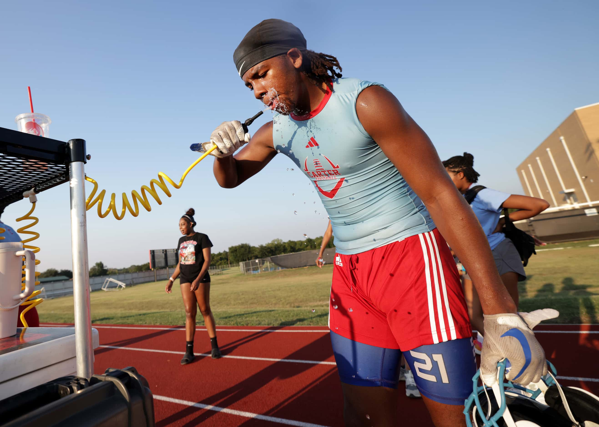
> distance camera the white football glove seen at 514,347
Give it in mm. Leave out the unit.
836
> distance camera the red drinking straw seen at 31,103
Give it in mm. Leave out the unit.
1018
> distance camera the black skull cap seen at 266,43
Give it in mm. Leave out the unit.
1175
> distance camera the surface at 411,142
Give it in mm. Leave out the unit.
1021
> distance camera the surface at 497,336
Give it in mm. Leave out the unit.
870
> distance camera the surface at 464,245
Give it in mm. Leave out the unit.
945
